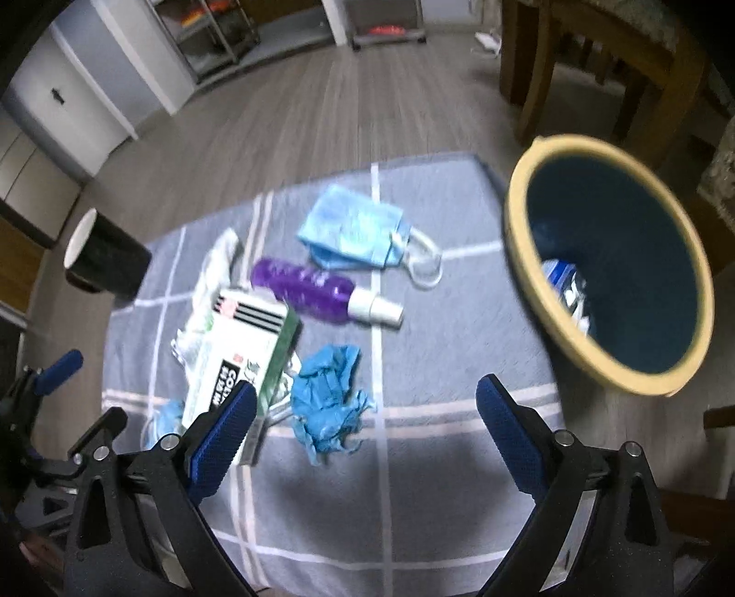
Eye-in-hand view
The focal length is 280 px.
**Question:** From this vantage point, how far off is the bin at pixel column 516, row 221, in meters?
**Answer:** Maybe 0.181 meters.

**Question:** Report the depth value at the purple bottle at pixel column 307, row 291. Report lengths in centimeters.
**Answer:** I'd say 20.3 centimeters.

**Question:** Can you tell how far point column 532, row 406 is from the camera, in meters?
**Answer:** The depth is 0.164 meters.

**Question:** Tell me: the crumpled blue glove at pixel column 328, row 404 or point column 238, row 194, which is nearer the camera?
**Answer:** the crumpled blue glove at pixel column 328, row 404

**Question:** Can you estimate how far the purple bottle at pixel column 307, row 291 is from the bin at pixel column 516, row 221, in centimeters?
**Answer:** Around 16.3 centimeters, point to point.

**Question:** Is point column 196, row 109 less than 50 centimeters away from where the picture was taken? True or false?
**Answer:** false

